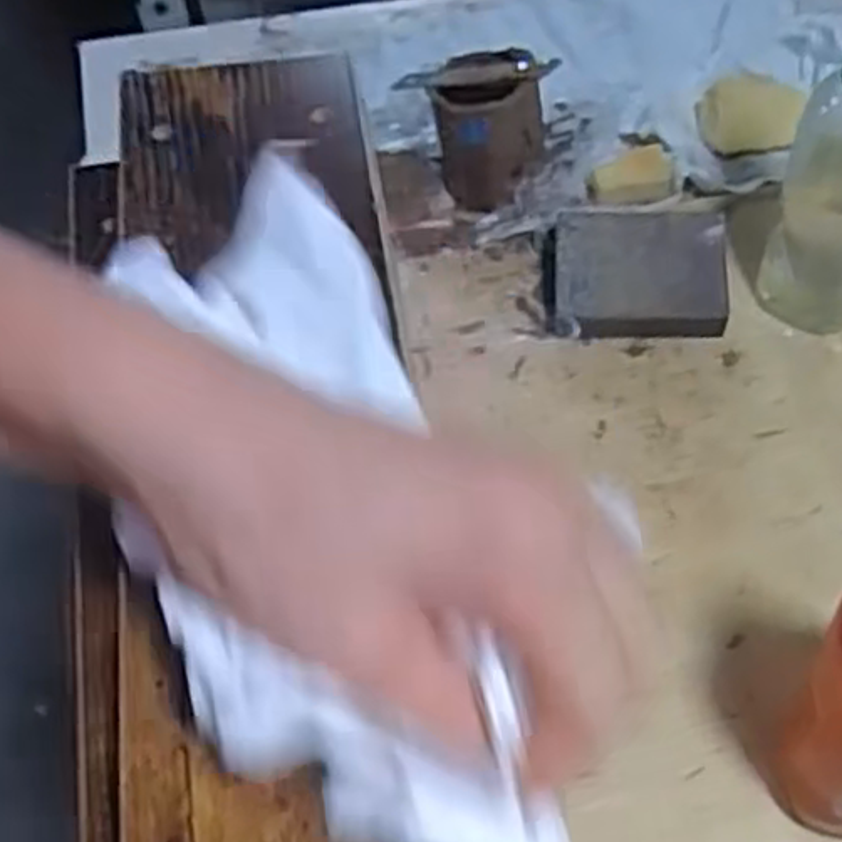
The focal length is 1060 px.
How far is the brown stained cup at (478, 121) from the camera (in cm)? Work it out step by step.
Edge pixels: (485, 51), (485, 214)
Physical size ≈ 10.2 cm
Size in pixels = 214 - 51 = 163 px
Depth = focal length * physical size / size in pixels = 1060 * 10.2 / 163 = 66.3 cm
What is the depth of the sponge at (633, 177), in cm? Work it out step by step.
Edge pixels: (589, 177), (677, 177)
Physical size ≈ 5.6 cm
Size in pixels = 677 - 589 = 88 px
Depth = focal length * physical size / size in pixels = 1060 * 5.6 / 88 = 67.5 cm
